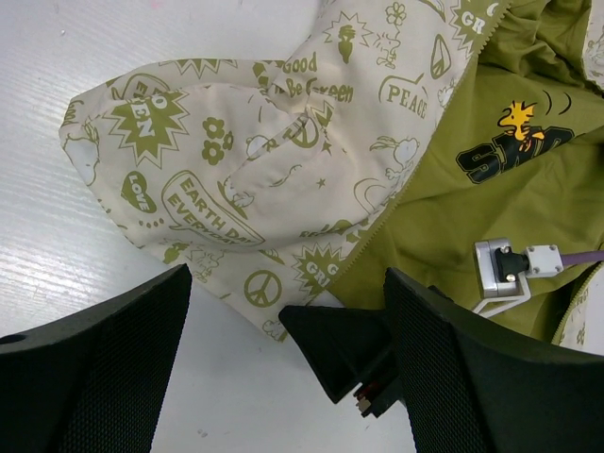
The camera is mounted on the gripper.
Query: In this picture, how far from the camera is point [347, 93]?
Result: 10.1 inches
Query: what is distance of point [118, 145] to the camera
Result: 9.4 inches
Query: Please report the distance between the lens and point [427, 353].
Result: 3.8 inches
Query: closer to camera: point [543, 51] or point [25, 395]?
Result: point [25, 395]
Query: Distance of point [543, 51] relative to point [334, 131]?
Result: 8.6 inches
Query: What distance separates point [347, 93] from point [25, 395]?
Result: 9.6 inches
